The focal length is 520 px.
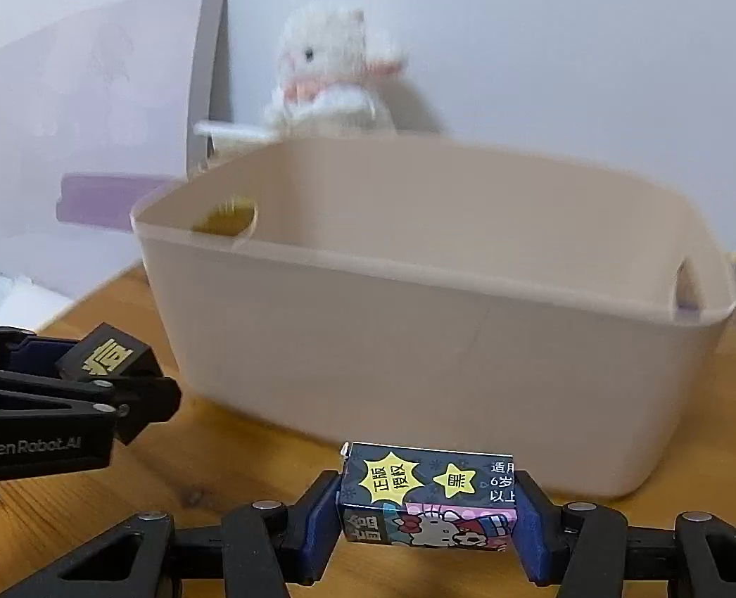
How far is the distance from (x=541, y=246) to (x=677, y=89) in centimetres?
29.7

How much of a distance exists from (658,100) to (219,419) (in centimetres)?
52.4

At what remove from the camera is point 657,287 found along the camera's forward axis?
0.31 m

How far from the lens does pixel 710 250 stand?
0.765 feet

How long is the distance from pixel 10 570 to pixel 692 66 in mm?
695

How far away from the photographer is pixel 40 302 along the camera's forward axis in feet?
3.12

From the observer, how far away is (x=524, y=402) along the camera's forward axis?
0.649 ft

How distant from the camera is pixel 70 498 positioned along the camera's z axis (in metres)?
0.24

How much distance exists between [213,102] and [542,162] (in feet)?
1.91

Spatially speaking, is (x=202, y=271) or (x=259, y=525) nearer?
(x=259, y=525)

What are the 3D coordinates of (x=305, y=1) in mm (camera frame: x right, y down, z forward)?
(-91, -393, 612)

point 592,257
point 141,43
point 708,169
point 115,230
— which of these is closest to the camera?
point 592,257

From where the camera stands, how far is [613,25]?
0.47 metres

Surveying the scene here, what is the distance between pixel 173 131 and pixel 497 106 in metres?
0.43

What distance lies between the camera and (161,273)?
0.804 ft

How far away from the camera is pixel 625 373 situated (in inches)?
6.88

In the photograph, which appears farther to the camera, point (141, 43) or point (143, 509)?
point (141, 43)

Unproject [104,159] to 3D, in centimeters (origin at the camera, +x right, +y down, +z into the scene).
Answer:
(-43.3, -23.8, 76.9)

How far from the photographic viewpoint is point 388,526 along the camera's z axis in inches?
4.86

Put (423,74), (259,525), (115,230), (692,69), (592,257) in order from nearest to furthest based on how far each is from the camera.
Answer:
(259,525), (592,257), (692,69), (423,74), (115,230)

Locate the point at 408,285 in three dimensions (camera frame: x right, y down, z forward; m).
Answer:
(0.014, -0.005, 0.186)

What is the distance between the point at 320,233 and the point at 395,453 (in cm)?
30.8
